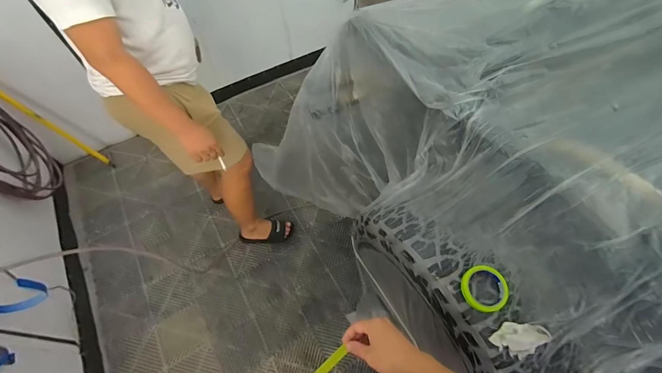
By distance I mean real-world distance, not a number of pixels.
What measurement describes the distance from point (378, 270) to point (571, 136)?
718mm

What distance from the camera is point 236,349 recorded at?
56.96 inches

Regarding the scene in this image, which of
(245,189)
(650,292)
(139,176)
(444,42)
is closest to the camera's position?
(650,292)

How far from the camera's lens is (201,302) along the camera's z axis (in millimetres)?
1560

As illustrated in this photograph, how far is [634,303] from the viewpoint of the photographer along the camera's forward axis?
2.224ft

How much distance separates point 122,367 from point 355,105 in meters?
1.528

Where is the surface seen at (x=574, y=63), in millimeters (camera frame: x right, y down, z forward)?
(842, -424, 1048)

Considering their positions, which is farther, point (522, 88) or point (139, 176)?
point (139, 176)

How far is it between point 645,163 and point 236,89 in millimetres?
2219

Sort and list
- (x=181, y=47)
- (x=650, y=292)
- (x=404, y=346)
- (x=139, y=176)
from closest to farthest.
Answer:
(x=404, y=346)
(x=650, y=292)
(x=181, y=47)
(x=139, y=176)

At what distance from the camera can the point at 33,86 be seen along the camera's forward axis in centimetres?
179.6

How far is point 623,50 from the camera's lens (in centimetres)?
100.1

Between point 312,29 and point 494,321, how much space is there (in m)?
2.125

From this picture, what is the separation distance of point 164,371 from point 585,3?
223.3 centimetres

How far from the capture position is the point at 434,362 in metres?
0.508

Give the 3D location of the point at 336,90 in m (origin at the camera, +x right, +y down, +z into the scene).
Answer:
(0.022, -0.375, 1.215)

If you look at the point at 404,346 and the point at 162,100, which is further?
the point at 162,100

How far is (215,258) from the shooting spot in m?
1.657

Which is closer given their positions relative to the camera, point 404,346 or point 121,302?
point 404,346

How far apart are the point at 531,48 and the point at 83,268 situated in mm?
2276

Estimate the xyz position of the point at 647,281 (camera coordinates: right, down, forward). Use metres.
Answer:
(0.657, 0.196, 0.637)

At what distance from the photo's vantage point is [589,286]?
2.158 ft

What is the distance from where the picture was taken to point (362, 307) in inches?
53.47
